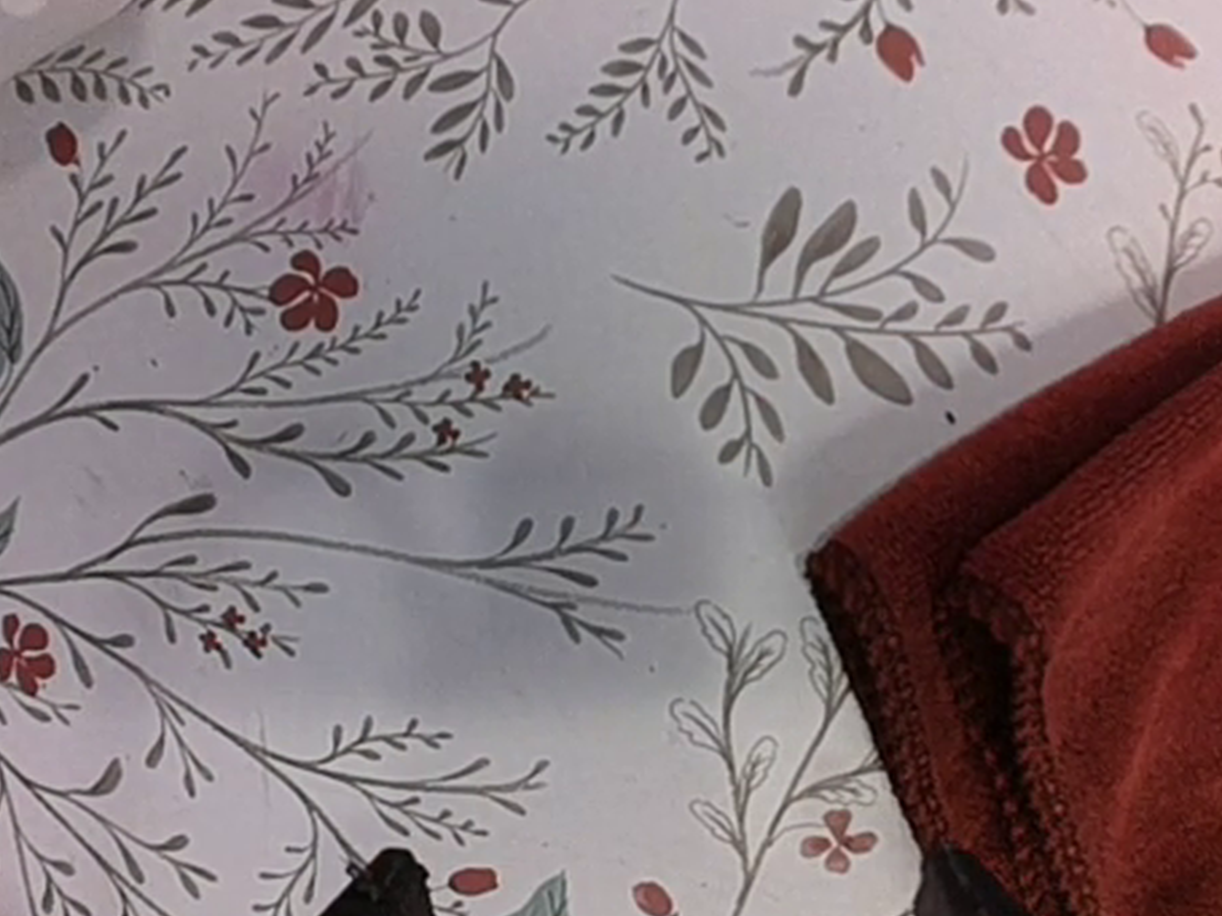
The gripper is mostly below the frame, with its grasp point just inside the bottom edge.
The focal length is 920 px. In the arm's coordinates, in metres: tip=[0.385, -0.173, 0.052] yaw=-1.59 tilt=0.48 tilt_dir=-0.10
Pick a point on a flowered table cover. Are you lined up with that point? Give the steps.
Flowered table cover: pixel (361, 385)
Where the gripper would land: (663, 760)
Error right in the picture ≈ -0.048 m
Error up in the picture ≈ 0.061 m
Picture right, in the arm's axes = (cos(yaw), sin(yaw)) = (cos(-1.59), sin(-1.59)) = (-0.019, -1.000)
Picture up, in the arm's axes = (-sin(yaw), cos(yaw)) = (1.000, -0.019)
Move = error right * picture right + error up * picture up = -0.048 * (-0.019, -1.000) + 0.061 * (1.000, -0.019) = (0.062, 0.047) m
Goal = tip + move = (0.385, -0.173) + (0.062, 0.047) = (0.447, -0.126) m
Distance to move = sqrt(0.062^2 + 0.047^2) = 0.078 m
Lined up (within 0.02 m)? 0.078 >= 0.02, so no
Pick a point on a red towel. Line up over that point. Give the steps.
Red towel: pixel (1191, 635)
Where the gripper would land: (663, 760)
Error right in the picture ≈ 0.090 m
Error up in the picture ≈ 0.019 m
Picture right, in the arm's axes = (cos(yaw), sin(yaw)) = (cos(-1.59), sin(-1.59)) = (-0.019, -1.000)
Picture up, in the arm's axes = (-sin(yaw), cos(yaw)) = (1.000, -0.019)
Move = error right * picture right + error up * picture up = 0.090 * (-0.019, -1.000) + 0.019 * (1.000, -0.019) = (0.017, -0.090) m
Goal = tip + move = (0.385, -0.173) + (0.017, -0.090) = (0.402, -0.263) m
Distance to move = sqrt(0.017^2 + (-0.090)^2) = 0.092 m
Lined up to begin with (within 0.02 m)? 0.092 >= 0.02, so no
